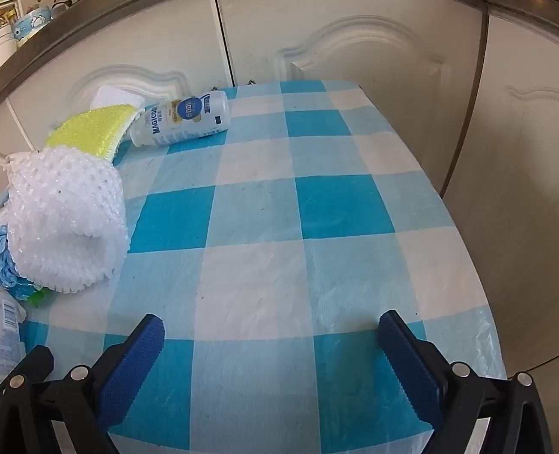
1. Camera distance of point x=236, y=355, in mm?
106
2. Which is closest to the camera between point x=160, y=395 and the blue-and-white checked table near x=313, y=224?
point x=160, y=395
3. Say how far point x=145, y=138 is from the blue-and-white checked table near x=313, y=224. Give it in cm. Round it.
18
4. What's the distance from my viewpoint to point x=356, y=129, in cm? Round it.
22
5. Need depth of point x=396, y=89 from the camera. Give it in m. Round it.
0.34
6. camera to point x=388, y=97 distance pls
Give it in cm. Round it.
35
